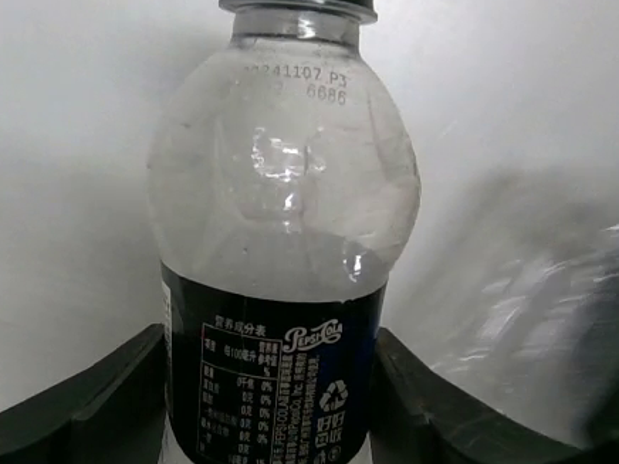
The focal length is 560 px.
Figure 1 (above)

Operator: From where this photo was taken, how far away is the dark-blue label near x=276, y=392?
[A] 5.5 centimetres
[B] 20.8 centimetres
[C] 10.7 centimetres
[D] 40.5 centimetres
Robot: [C] 10.7 centimetres
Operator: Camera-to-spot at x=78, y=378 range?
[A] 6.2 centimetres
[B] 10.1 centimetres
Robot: [B] 10.1 centimetres
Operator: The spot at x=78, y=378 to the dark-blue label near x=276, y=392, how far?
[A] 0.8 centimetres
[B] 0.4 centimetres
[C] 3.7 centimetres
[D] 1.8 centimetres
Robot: [C] 3.7 centimetres
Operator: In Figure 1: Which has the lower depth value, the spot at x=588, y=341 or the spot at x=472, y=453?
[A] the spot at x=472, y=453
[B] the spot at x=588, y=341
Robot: [A] the spot at x=472, y=453
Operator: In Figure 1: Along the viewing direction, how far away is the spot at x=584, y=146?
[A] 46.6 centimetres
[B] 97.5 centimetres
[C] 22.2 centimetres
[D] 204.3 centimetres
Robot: [C] 22.2 centimetres
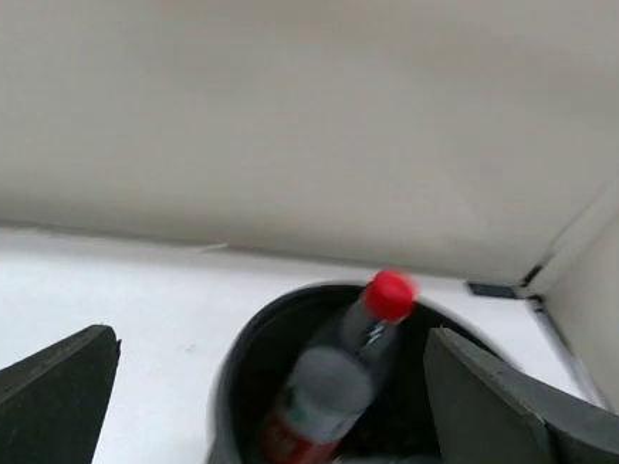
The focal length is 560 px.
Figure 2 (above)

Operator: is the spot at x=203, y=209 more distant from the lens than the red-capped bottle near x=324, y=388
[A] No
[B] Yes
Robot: [B] Yes
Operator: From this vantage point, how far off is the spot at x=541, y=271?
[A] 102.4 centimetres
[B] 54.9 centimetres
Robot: [A] 102.4 centimetres
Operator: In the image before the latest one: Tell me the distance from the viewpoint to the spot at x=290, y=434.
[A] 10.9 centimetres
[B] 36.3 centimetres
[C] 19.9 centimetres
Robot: [A] 10.9 centimetres
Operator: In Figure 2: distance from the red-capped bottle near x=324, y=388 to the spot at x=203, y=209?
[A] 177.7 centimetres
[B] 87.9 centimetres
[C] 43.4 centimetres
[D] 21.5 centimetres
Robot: [C] 43.4 centimetres
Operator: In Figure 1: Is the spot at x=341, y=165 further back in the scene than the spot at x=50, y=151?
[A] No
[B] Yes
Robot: [A] No
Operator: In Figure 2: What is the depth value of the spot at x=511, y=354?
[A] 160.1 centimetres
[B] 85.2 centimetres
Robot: [B] 85.2 centimetres
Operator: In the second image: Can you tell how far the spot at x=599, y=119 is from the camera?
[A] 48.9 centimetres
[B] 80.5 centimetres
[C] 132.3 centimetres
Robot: [B] 80.5 centimetres
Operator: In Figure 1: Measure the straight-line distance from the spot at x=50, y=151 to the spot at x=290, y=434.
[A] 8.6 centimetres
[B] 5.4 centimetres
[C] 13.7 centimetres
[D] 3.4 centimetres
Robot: [C] 13.7 centimetres
